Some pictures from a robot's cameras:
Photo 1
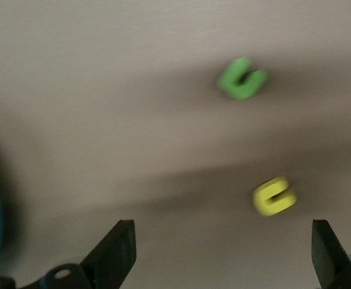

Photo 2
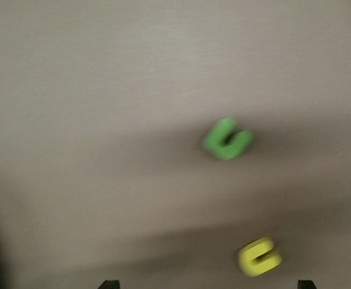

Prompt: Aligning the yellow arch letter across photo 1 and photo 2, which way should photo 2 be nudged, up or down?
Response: up

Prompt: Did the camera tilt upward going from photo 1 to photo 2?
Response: yes

